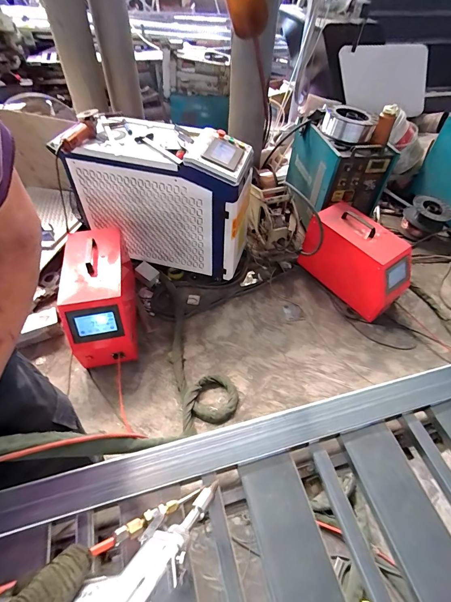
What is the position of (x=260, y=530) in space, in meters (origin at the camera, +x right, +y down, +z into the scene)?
(0.043, 0.288, 0.386)

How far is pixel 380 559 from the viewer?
383mm

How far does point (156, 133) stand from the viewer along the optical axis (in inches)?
56.46

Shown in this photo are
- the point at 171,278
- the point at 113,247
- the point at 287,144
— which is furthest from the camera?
the point at 287,144

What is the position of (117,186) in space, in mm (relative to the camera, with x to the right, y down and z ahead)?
(-502, -528, 1427)

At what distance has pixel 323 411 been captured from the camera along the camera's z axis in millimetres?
466

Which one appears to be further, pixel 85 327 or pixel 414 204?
pixel 414 204

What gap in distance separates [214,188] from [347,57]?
1.751 m

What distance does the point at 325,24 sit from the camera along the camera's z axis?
6.811 feet

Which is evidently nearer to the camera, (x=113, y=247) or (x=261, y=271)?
(x=113, y=247)

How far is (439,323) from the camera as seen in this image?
5.516 feet

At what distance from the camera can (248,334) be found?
159.2cm

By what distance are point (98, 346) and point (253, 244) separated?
1076 mm

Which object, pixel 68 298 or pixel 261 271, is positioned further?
pixel 261 271

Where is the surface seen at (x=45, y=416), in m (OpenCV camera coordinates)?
(-0.332, 0.213, 0.566)

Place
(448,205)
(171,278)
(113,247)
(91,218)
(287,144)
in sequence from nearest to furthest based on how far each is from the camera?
(113,247) → (91,218) → (171,278) → (448,205) → (287,144)

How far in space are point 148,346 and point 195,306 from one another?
0.342 meters

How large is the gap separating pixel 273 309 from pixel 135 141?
107.3cm

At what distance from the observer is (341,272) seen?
1.684 meters

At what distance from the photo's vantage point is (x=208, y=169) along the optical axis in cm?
129.9

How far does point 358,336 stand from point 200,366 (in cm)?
84.4

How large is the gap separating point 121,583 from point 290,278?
68.47 inches

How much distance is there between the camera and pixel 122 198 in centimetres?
147.1
